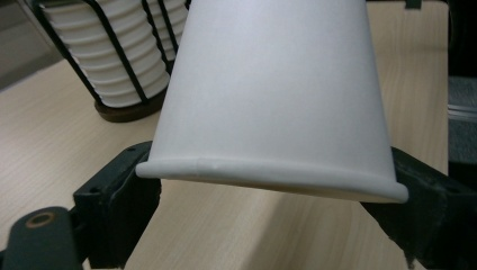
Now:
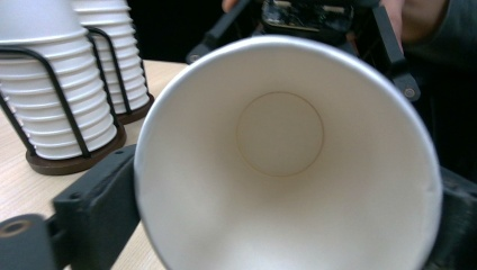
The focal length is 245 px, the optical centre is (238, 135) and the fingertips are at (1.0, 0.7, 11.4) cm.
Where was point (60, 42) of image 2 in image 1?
out of view
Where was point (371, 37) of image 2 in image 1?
out of view
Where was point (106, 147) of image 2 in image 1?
[162, 94]
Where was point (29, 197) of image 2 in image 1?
[100, 144]
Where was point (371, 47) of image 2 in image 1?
out of view
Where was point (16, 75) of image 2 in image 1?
[72, 23]
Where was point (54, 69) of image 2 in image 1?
[104, 12]
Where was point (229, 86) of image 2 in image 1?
out of view
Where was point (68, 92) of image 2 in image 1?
[120, 38]
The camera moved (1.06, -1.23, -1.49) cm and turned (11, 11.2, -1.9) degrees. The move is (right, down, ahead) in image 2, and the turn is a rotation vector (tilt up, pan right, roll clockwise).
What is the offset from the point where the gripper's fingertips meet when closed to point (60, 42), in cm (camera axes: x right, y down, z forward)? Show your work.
Match in image 1: out of view, so can't triangulate
Estimated depth ≈ 22.0 cm
Right of the camera ≈ -16.2 cm
Down from the camera ≈ -8.5 cm
Offset = (right, down, depth) − fingertips = (-16.2, -8.5, 22.0) − (1.0, 0.7, 11.4) = (-17.2, -9.2, 10.6) cm
If I closed now, would that point be between the fingertips? no
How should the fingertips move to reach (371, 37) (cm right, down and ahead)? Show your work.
Match in image 1: out of view, so can't triangulate
Estimated depth ≈ 10.7 cm
Right of the camera = (x − centre x) × depth / focal length = (371 − 238) × 10.7 / 245 = 5.8 cm
Down from the camera = (y − centre y) × depth / focal length = (37 − 135) × 10.7 / 245 = -4.3 cm
Offset = (right, down, depth) − fingertips = (5.8, -4.3, 10.7) − (1.0, 0.7, 11.4) = (4.8, -5.0, -0.7) cm
If I closed now, would that point be between the fingertips? no
